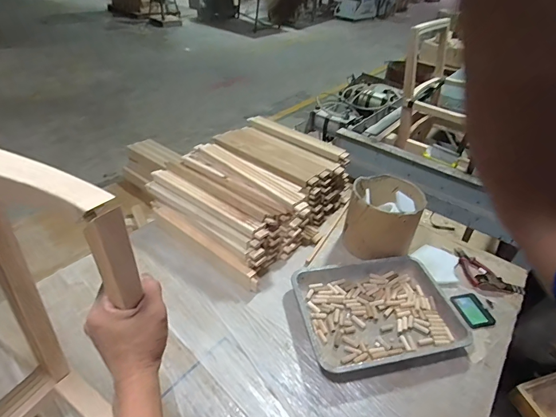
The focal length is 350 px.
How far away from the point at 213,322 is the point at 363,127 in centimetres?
135.7

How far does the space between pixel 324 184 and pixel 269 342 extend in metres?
0.527

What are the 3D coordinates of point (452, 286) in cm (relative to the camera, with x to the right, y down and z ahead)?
(49.5, 22.2, 97.5)

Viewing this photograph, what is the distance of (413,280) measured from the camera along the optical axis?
0.979 metres

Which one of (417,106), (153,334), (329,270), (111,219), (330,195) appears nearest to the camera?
(111,219)

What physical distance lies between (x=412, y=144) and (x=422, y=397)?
114.7 centimetres

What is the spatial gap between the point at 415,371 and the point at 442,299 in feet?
0.722

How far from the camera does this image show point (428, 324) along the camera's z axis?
868 mm

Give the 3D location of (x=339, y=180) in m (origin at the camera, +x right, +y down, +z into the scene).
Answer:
(0.215, -0.096, 1.210)

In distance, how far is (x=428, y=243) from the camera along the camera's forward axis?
1122mm

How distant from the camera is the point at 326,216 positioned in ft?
3.940

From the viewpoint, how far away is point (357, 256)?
1.053 metres

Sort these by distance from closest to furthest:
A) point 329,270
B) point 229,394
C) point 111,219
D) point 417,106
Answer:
1. point 111,219
2. point 229,394
3. point 329,270
4. point 417,106

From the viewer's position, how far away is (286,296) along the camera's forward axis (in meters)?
0.937

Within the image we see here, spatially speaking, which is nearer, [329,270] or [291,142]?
[329,270]

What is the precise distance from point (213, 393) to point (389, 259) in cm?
57.4

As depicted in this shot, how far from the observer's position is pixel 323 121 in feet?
5.911

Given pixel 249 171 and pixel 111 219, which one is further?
pixel 249 171

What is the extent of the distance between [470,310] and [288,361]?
0.515m

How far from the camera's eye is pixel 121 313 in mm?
406

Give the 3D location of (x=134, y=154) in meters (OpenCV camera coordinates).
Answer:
(-0.919, -0.344, 2.330)

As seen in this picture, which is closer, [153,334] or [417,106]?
[153,334]

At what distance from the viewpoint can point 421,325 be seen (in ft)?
2.841
